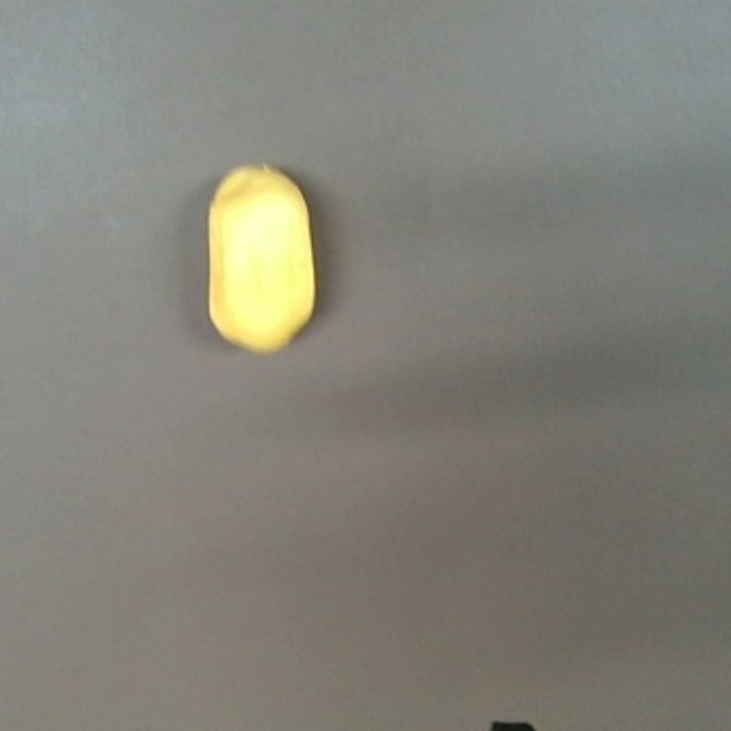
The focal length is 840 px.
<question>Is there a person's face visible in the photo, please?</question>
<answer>No, there is no face visible in the photo.</answer>
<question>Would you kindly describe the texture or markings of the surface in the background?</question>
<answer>It looks plain and mostly smooth, with soft, darker shadowy bands across it.</answer>
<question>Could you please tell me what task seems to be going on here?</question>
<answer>Possibly picking up the yellow object</answer>
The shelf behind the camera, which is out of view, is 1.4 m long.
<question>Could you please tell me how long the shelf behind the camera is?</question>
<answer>1.4 m</answer>
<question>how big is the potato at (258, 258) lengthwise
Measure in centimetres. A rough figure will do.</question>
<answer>9 cm</answer>
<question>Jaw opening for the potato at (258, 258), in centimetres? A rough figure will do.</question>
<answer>5 cm</answer>
